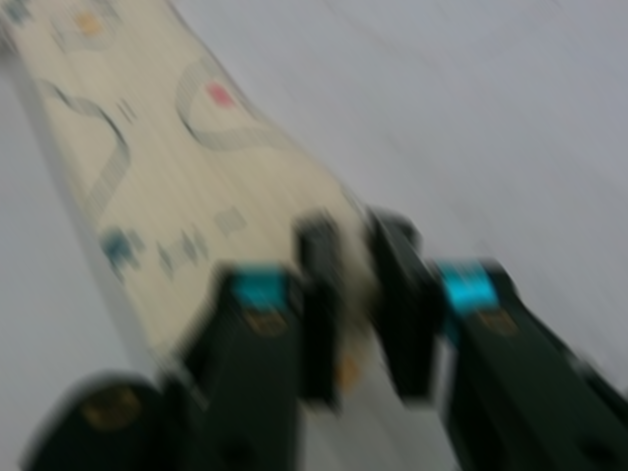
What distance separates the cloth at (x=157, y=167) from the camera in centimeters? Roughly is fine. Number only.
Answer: 16
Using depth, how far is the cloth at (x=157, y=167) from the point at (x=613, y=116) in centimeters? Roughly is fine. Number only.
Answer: 16
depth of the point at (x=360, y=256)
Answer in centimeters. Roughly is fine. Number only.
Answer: 10
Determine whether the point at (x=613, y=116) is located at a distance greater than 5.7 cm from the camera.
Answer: yep
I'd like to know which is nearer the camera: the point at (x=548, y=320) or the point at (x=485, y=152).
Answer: point at (x=548, y=320)
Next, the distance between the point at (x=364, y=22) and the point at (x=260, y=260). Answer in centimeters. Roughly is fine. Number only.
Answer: 12
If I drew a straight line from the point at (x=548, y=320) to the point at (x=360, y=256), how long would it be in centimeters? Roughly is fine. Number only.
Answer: 5
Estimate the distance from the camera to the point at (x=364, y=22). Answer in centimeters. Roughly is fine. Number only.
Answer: 18
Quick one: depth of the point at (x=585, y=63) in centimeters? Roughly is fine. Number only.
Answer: 14
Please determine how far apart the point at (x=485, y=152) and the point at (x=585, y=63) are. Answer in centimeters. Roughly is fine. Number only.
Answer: 5
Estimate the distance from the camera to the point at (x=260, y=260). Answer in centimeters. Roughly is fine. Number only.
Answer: 12
